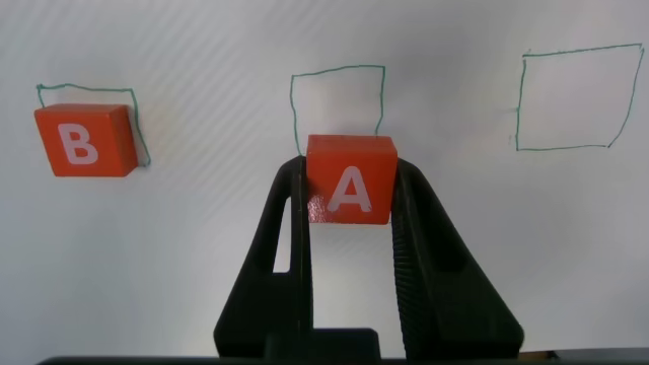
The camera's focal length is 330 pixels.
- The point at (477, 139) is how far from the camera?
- About 16.4 cm
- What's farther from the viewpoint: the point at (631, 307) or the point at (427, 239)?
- The point at (631, 307)
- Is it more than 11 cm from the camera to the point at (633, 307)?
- Yes
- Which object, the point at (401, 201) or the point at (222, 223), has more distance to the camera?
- The point at (222, 223)
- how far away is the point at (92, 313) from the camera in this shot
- About 19.4 cm
